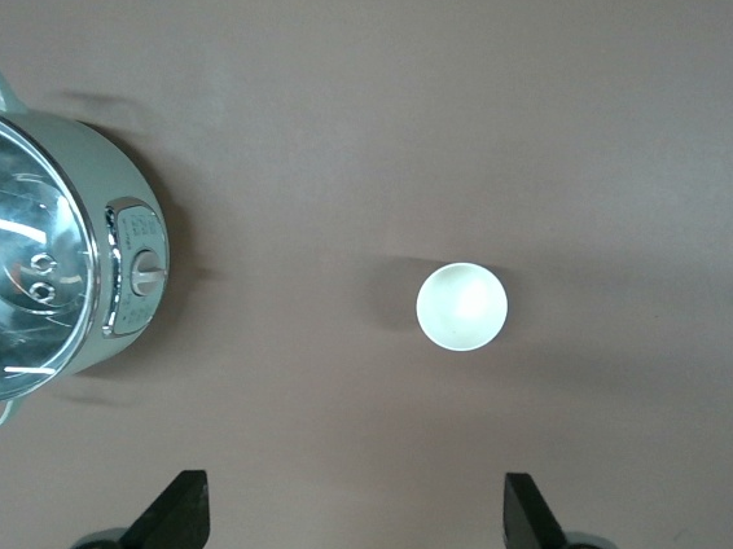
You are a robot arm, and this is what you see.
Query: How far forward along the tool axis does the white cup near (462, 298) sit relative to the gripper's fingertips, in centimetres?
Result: Around 31.3 cm.
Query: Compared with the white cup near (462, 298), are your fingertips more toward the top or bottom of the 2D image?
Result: Bottom.
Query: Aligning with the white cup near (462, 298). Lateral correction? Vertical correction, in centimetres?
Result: Right 8.1 cm; up 4.6 cm.
